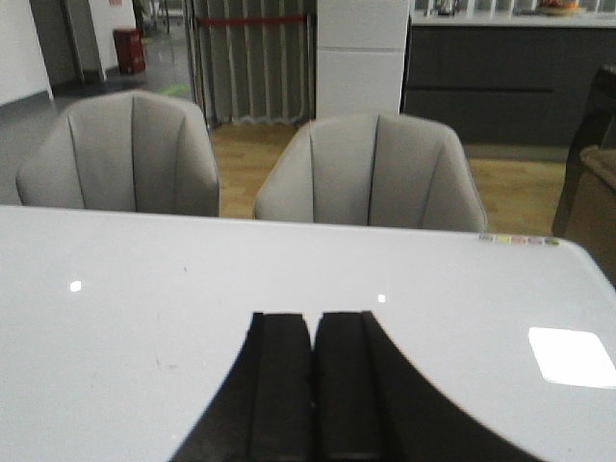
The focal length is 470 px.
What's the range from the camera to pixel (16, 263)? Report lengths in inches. 31.5 inches
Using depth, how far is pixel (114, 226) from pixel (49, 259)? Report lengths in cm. 13.3 centimeters
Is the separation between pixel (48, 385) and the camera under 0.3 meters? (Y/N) N
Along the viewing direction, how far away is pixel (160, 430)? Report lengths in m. 0.511 meters
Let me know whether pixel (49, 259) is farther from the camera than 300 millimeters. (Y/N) Y
